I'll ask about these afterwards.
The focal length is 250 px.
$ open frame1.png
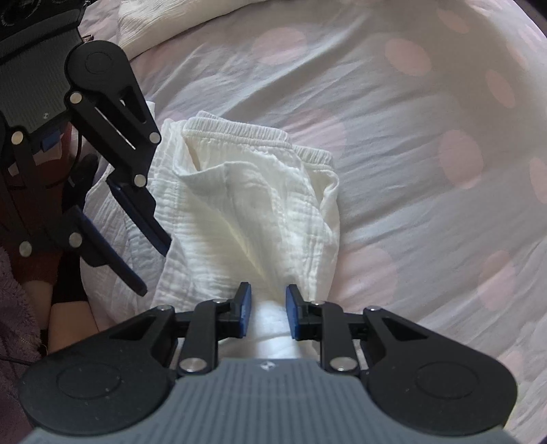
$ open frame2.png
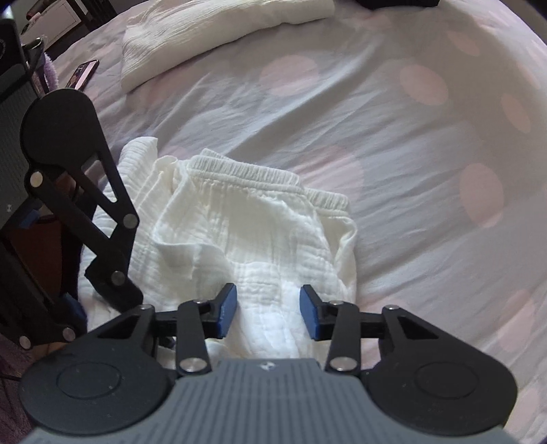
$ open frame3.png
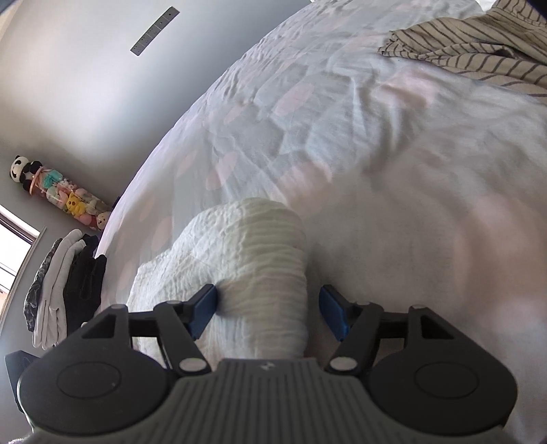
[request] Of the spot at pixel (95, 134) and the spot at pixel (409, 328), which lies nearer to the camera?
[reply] The spot at pixel (409, 328).
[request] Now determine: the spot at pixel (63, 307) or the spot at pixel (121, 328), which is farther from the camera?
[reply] The spot at pixel (63, 307).
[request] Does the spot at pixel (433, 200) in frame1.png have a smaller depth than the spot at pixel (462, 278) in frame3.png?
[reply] No.
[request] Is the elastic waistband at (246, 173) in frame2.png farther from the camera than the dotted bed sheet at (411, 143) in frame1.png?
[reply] No.
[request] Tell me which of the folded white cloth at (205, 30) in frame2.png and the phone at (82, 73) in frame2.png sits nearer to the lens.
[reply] The folded white cloth.
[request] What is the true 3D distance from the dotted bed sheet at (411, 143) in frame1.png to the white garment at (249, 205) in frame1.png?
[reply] 7.3 inches.
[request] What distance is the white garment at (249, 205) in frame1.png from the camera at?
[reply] 6.1 inches.
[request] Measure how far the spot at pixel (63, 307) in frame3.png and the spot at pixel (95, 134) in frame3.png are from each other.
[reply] 66.0 inches.
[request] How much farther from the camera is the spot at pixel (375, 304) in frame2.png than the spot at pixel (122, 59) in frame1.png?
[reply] 3.5 inches.
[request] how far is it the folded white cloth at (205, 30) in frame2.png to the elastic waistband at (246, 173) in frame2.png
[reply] 8.8 inches.
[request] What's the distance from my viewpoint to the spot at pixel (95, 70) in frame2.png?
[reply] 12.4 inches.
